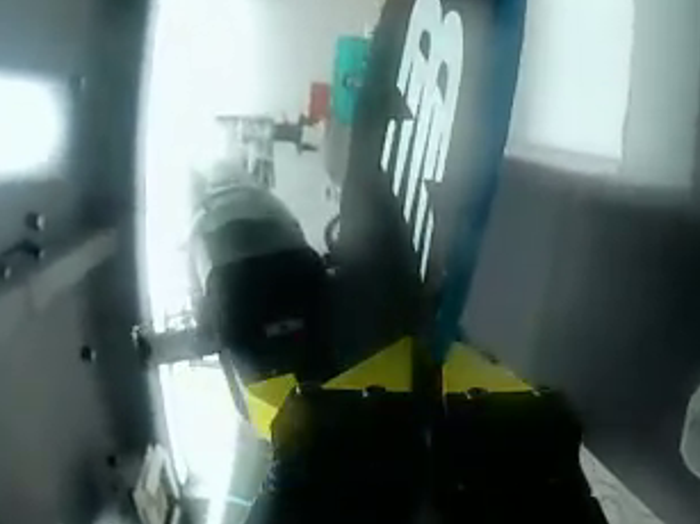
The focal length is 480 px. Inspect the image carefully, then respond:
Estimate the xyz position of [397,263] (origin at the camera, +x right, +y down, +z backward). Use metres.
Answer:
(0.013, 0.000, -0.135)

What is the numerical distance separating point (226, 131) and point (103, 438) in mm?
4883

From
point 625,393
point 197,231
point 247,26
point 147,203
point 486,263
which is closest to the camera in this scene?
point 197,231

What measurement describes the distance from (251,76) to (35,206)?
2364 millimetres

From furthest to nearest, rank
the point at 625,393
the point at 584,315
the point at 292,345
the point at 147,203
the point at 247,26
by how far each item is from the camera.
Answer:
the point at 147,203 → the point at 247,26 → the point at 584,315 → the point at 625,393 → the point at 292,345

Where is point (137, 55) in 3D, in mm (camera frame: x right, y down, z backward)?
(-2158, -1864, -4086)

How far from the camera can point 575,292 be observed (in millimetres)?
588

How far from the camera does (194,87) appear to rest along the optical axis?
4230 mm

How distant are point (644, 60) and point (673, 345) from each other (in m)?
0.29

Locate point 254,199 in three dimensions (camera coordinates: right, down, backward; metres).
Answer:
(-0.065, -0.040, -0.317)

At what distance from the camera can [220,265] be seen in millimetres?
242

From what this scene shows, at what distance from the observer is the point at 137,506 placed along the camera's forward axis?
4.18 meters

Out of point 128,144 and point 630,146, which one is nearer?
point 630,146

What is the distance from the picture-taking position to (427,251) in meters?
0.11

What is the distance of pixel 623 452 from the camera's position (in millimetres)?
479

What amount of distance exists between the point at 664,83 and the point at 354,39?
1611 millimetres

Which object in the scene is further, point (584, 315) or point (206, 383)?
point (206, 383)

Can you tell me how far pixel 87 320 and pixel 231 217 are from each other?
5468mm

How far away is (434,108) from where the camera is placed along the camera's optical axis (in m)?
0.11

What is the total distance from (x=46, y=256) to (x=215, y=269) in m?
4.10

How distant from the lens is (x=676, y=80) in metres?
0.34

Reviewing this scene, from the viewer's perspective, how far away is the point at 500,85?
8.7cm

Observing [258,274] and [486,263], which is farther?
[486,263]
